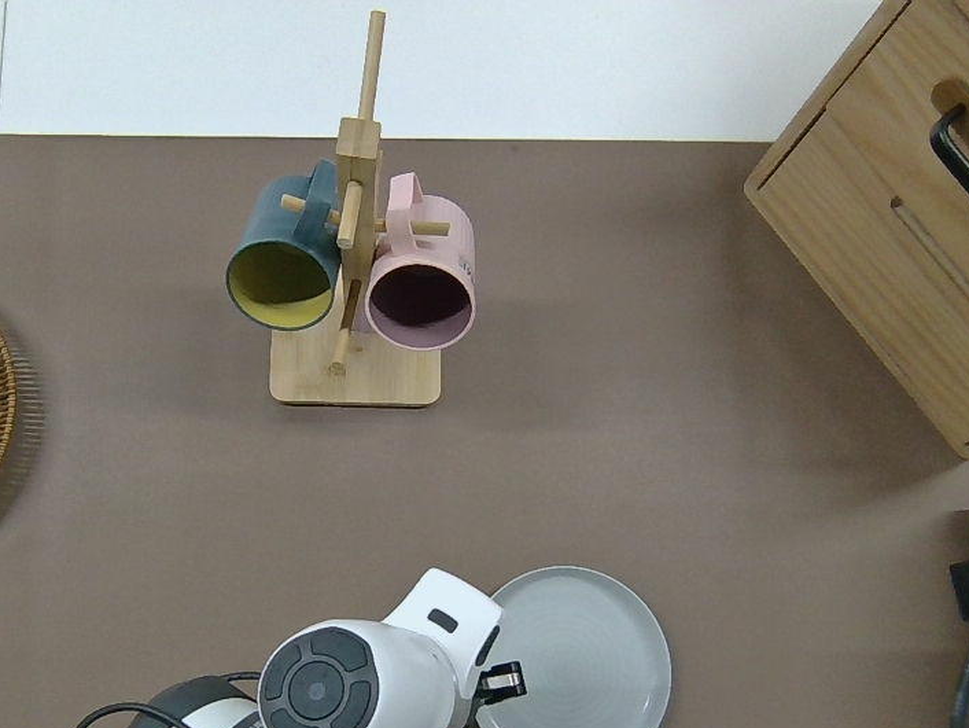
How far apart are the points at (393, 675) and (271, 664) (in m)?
0.068
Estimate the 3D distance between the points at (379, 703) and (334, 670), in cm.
3.0
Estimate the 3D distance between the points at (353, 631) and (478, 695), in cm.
20.6
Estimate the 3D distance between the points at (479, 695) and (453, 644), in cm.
8.4
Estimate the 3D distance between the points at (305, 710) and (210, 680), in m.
0.125
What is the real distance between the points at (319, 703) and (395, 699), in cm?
4.3
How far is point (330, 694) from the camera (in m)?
0.513
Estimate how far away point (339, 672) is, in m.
0.517
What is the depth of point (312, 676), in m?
0.520
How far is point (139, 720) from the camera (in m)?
0.586
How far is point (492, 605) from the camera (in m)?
0.654
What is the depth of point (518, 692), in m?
0.747
